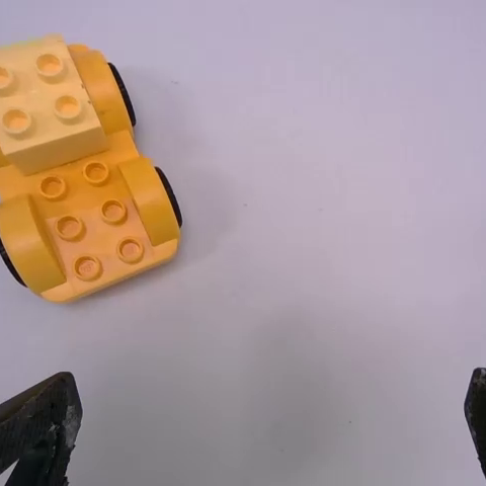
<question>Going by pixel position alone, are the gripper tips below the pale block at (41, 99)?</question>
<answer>yes</answer>
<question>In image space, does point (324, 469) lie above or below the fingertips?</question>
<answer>below</answer>
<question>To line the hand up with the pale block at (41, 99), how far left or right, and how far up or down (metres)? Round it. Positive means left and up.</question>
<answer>(0.08, 0.06)</answer>
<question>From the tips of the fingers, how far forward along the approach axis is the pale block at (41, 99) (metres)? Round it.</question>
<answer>0.07</answer>
